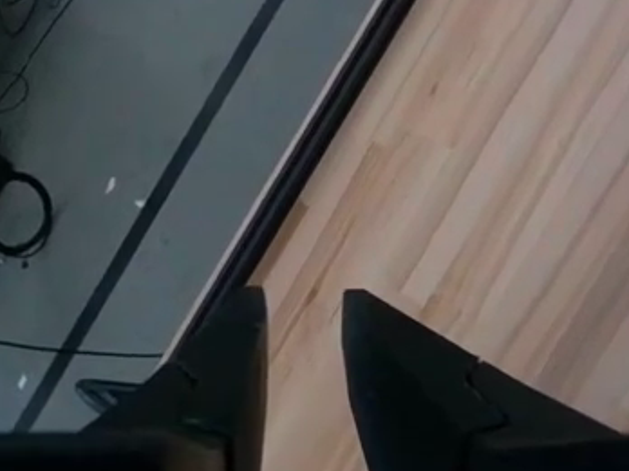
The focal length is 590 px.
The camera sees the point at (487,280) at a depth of 1.5 feet.
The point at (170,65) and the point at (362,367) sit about 6.8 feet from each other.
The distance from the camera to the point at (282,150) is 5.5 feet.
